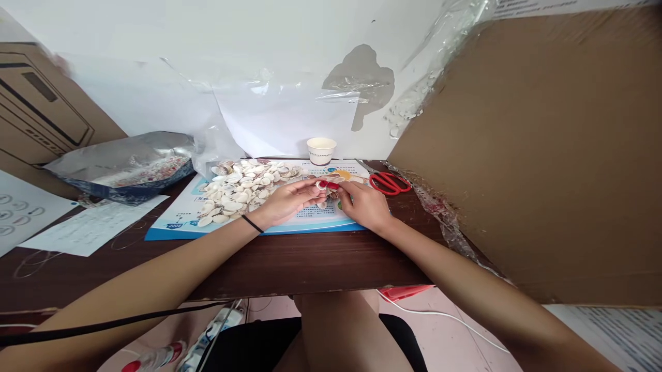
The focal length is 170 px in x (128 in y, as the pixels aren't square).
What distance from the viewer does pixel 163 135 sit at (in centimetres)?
40.2

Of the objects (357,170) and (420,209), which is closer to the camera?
(420,209)

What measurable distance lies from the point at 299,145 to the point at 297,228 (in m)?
0.294

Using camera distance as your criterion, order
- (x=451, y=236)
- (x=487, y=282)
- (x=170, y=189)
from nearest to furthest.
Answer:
(x=487, y=282), (x=451, y=236), (x=170, y=189)

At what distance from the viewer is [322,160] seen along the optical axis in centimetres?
43.3

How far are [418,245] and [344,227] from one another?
118mm

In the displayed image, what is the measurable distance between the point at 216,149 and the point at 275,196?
20.8 cm

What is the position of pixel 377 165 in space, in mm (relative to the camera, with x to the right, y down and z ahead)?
(139, -80, 474)

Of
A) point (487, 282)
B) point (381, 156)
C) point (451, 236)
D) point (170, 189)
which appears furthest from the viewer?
point (381, 156)

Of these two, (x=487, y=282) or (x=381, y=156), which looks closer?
(x=487, y=282)

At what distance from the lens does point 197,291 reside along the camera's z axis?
8.39 inches

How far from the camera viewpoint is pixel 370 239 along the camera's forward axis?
0.952 ft

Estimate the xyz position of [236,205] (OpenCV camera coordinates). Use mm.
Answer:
(-174, 46, 310)

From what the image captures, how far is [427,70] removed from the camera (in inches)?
12.12

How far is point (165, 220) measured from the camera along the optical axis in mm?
287

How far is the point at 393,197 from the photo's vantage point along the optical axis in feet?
1.246

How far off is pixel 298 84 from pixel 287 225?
36.0 centimetres

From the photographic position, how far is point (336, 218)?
0.315 metres

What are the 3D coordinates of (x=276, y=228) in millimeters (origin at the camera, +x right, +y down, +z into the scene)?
(-91, 96, 286)

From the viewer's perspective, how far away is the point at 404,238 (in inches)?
9.74

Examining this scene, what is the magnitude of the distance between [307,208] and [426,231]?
0.234 metres

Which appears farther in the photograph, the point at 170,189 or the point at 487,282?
the point at 170,189

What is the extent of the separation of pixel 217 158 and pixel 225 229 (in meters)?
0.212
